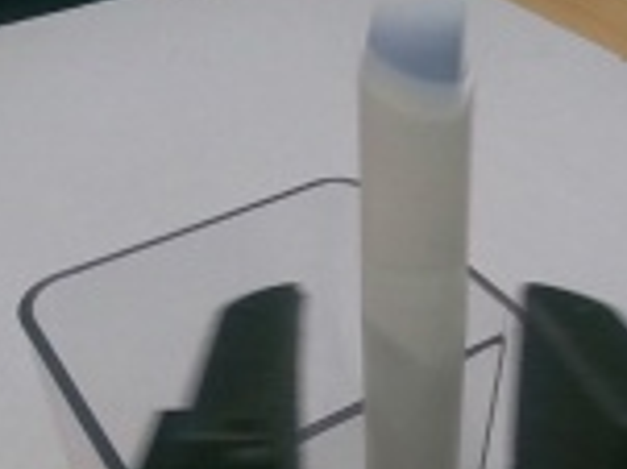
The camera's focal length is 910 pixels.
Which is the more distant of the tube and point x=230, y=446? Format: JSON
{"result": "tube"}
